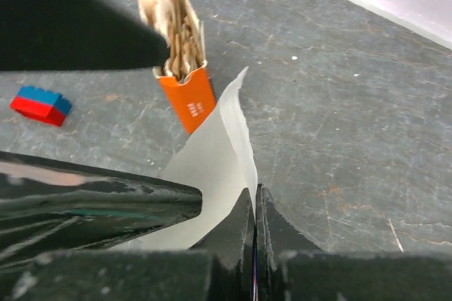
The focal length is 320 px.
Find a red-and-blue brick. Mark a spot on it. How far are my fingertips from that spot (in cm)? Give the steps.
Where the fingertips would meet: at (256, 193), depth ~ 15.0 cm
Red-and-blue brick: at (42, 104), depth ~ 45.0 cm
Ahead = object depth - fingertip depth = 45.0 - 15.0 = 30.0 cm
Right of the fingertips ~ -31.0 cm
Down from the fingertips ~ -9.3 cm
Straight-line distance = sqrt(ahead**2 + right**2 + down**2) = sqrt(30.0**2 + (-31.0)**2 + (-9.3)**2) = 44.1 cm
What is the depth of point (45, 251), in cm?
7.8
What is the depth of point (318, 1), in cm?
53.4
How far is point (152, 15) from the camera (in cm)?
38.7
